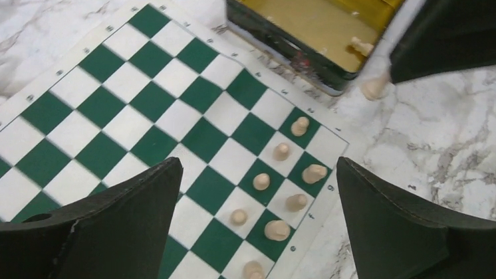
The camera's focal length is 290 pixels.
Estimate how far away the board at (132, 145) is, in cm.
30.1
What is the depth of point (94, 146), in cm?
28.7
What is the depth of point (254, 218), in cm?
28.6
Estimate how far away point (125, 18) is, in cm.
33.9
